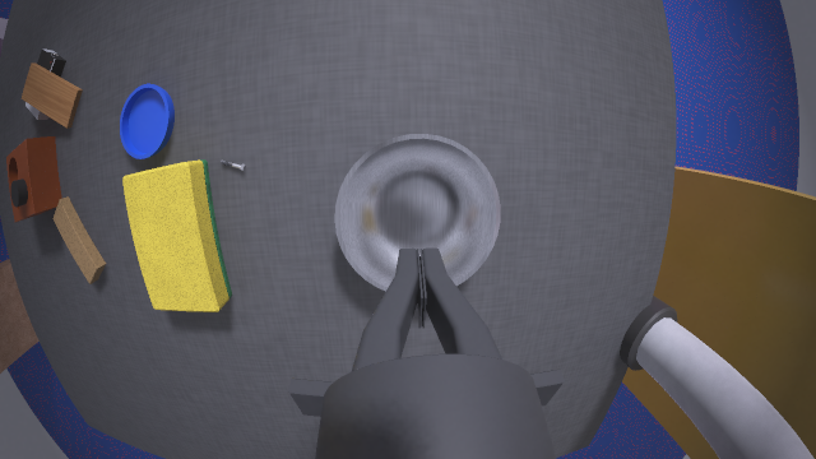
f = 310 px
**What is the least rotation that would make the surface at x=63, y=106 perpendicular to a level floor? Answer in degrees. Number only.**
74

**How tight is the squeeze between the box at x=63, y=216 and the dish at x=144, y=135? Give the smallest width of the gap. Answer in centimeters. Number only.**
12

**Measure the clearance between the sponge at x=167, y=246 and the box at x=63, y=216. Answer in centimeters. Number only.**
9

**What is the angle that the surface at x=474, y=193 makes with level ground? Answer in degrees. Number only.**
51

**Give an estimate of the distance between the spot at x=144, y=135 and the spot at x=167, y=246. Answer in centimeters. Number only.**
10

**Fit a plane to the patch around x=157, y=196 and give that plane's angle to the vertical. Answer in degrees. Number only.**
90

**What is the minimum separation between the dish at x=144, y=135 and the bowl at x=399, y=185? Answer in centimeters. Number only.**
15

